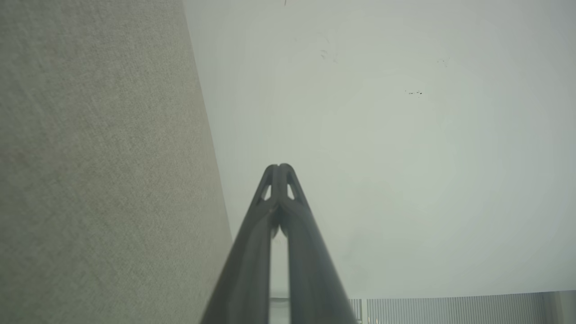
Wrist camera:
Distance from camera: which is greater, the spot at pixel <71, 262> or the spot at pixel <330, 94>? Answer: spot at pixel <330, 94>
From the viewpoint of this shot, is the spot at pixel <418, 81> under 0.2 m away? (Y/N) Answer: N
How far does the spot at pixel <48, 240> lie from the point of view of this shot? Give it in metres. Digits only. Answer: 0.126
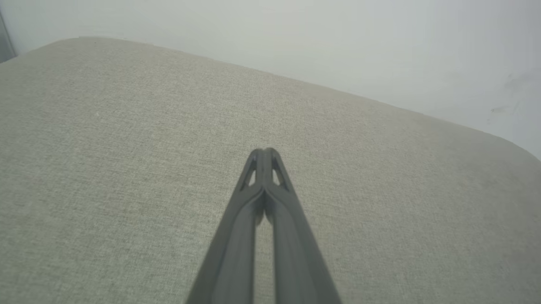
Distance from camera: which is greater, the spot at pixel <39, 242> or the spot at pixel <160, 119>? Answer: spot at pixel <160, 119>
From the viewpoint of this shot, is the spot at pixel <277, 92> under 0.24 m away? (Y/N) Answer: N
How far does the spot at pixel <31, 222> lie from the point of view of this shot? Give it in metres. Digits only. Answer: 0.158
